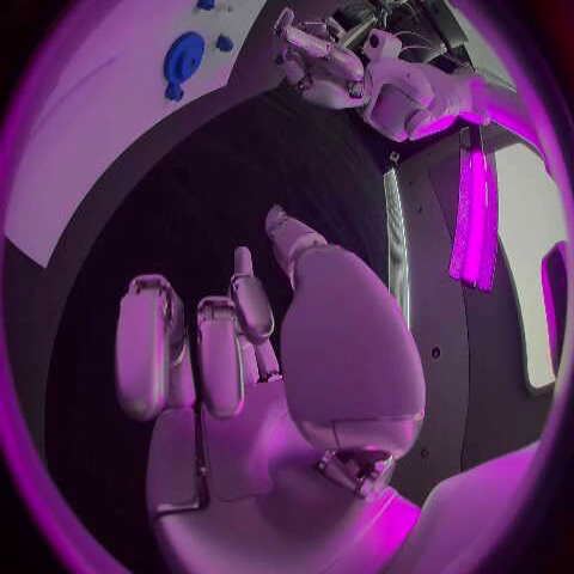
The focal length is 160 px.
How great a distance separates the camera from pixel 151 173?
21.3 centimetres

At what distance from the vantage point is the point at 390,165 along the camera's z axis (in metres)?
2.095
